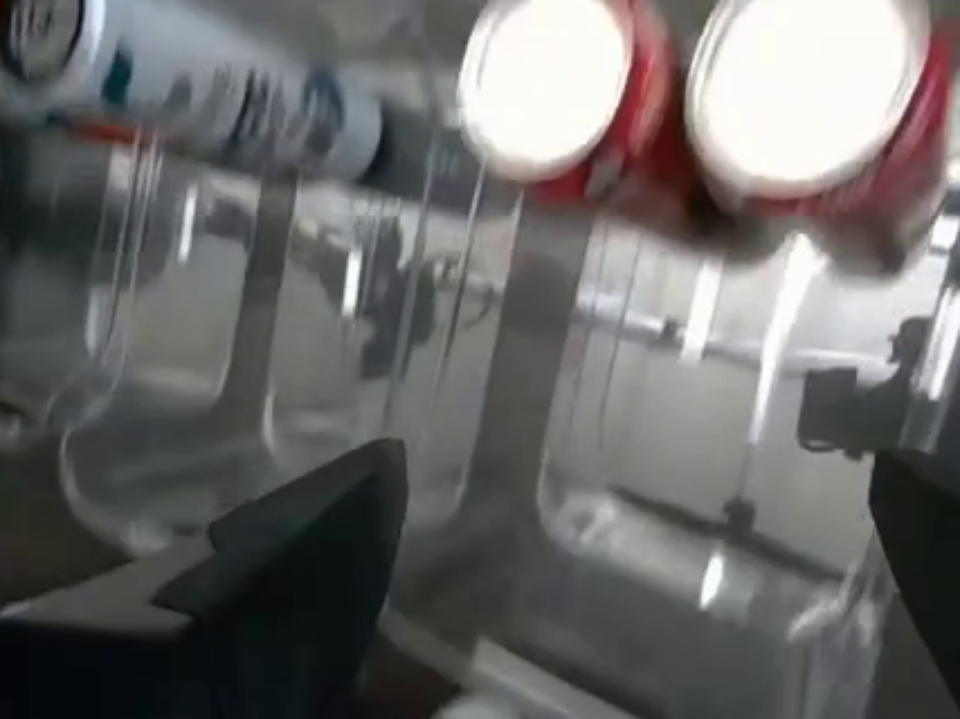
In a 180-degree rotated copy of this photo, is the gripper to the left of the red soda can located at [821, 73]?

no

Seen from the camera, in which direction would pushing the red soda can located at [821, 73] sideways never bring it nearer to the dark can located at [122, 59]: right or left?

right

If a hand at the photo's centre reaches for the dark can located at [122, 59], does it go right or left?

left

